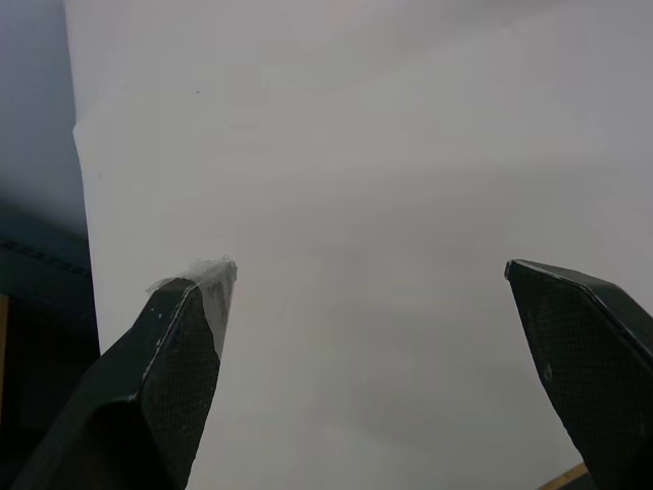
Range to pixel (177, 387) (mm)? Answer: 66 mm.
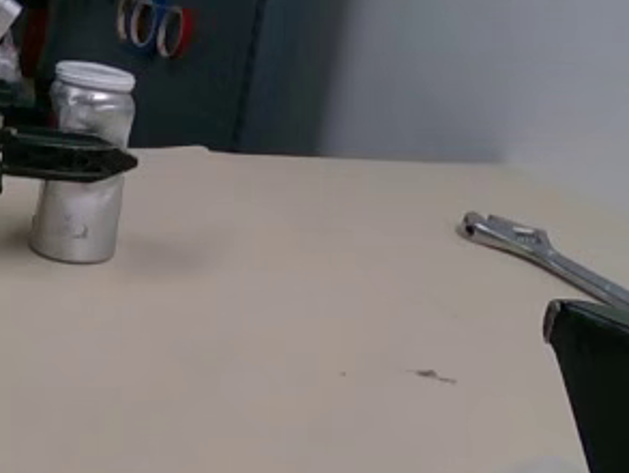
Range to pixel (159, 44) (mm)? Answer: 1295 mm.
